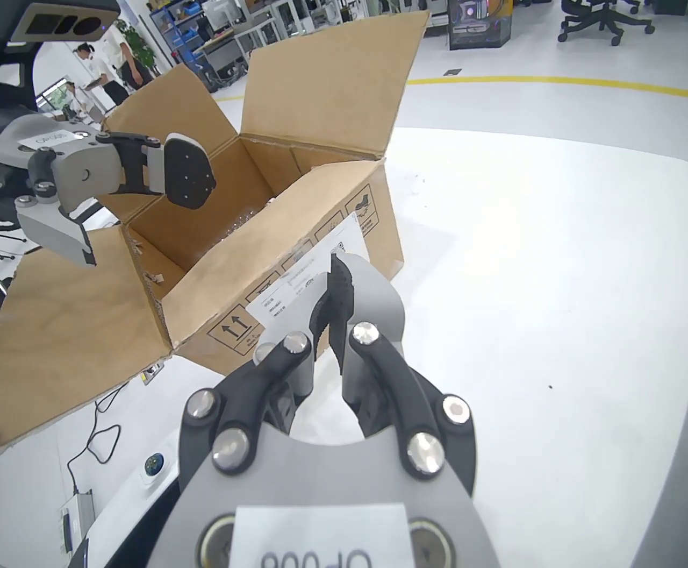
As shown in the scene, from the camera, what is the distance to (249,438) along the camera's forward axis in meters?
0.059

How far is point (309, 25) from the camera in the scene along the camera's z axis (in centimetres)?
393.5

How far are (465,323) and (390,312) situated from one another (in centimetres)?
22.7

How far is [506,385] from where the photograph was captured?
23.4 cm

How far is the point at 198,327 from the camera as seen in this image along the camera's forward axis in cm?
19.0

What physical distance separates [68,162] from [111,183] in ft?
0.122

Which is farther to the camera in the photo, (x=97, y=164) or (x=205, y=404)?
(x=97, y=164)

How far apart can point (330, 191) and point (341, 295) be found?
0.156 m

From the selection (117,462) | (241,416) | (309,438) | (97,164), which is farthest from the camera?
(117,462)

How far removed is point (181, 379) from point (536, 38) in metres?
3.470

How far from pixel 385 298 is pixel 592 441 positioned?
0.817 ft

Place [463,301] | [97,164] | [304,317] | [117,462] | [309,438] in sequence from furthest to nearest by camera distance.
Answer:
[117,462] > [463,301] > [309,438] > [97,164] > [304,317]

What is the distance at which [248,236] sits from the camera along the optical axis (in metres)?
0.240

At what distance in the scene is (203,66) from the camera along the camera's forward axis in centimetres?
417.9

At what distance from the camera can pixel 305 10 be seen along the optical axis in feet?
13.053

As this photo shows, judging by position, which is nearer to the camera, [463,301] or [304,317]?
[304,317]

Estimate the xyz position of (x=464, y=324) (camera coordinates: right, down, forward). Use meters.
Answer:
(0.148, 0.054, 0.281)

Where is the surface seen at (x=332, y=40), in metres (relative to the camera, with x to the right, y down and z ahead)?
(0.003, -0.269, 0.279)

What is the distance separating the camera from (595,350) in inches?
8.76

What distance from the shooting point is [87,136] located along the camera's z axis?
0.596 ft

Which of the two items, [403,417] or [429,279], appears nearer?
[403,417]

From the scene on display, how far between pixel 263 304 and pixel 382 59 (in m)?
0.257

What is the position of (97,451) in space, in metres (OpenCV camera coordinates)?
(-1.013, 0.762, 1.056)
